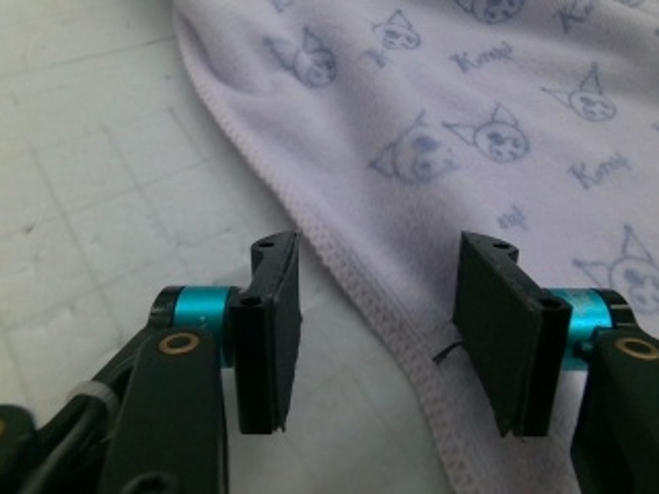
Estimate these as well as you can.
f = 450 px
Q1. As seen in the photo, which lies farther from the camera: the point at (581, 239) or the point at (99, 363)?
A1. The point at (581, 239).

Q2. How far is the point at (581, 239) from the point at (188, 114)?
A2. Approximately 0.123 m.

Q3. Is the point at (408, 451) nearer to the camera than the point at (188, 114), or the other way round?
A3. The point at (408, 451).

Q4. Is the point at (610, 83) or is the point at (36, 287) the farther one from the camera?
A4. The point at (610, 83).

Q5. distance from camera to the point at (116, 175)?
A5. Approximately 0.123 m.

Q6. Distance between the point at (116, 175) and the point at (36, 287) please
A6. Approximately 0.036 m.

